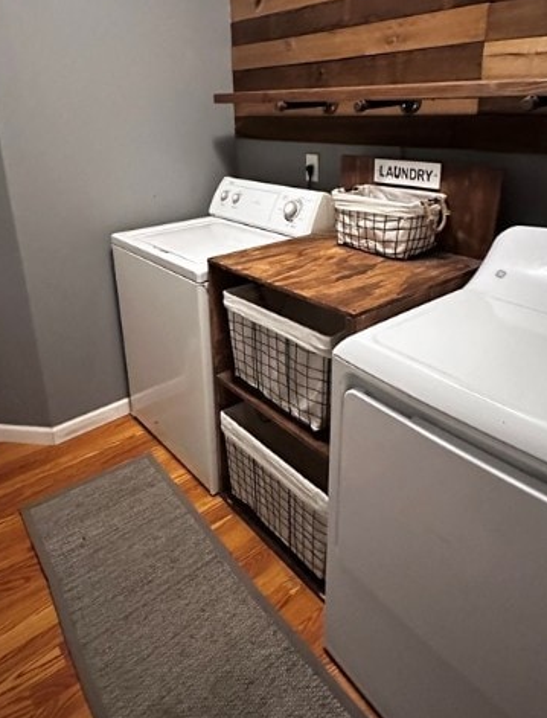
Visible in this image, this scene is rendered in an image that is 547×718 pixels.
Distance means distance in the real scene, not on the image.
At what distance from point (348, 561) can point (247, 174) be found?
1797mm

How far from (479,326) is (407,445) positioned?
324 mm

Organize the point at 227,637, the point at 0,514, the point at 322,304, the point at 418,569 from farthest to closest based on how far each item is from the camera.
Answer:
the point at 0,514
the point at 227,637
the point at 322,304
the point at 418,569

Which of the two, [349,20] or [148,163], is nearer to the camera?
[349,20]

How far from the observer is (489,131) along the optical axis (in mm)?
1423

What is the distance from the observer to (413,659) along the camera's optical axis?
110 centimetres

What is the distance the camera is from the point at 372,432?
99 cm

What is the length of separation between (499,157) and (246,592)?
1490 mm

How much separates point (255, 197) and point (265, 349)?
87 centimetres

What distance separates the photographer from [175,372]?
6.15 ft

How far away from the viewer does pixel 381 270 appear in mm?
1393

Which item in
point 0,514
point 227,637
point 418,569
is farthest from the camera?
point 0,514

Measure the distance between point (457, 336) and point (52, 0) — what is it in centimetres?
178

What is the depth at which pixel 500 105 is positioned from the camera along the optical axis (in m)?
1.33

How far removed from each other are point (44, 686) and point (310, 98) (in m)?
1.91

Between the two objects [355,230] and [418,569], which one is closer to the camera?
[418,569]

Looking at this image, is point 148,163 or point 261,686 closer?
point 261,686

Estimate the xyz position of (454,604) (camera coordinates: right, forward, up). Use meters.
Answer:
(0.32, 0.93, -0.43)

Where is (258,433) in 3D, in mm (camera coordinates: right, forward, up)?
(-52, 1801, -251)

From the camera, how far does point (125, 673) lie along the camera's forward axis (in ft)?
4.56

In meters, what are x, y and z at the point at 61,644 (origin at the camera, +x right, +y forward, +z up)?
(-0.58, 1.48, -0.77)

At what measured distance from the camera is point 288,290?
1265mm

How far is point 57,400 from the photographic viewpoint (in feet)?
7.14
